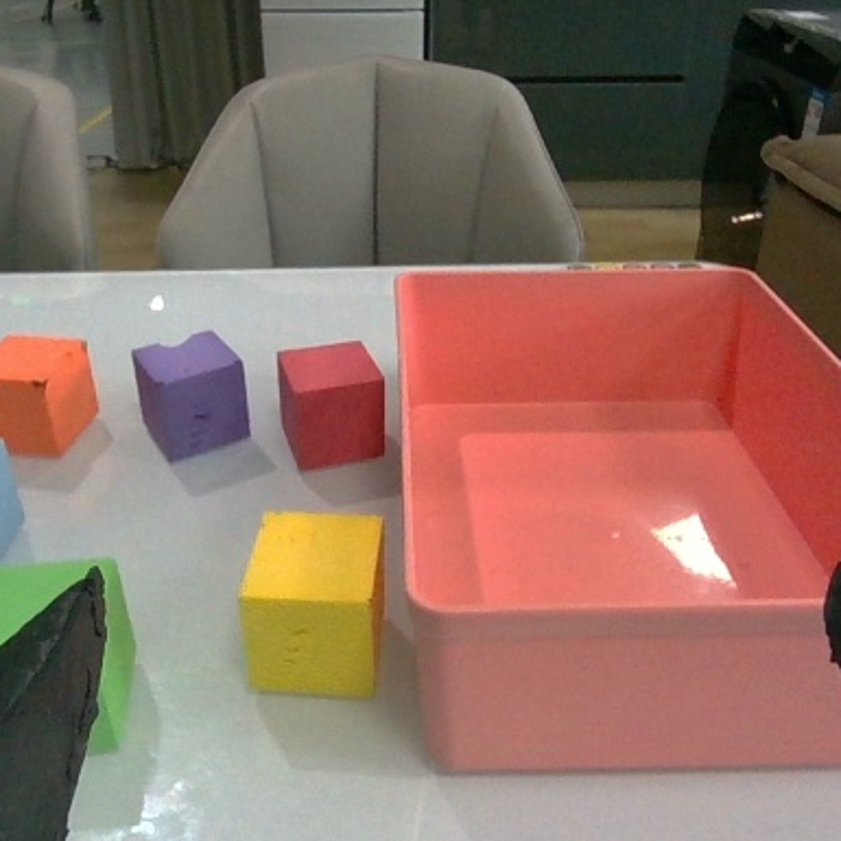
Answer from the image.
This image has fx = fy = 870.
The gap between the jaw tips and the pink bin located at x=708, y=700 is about 0.294 m.
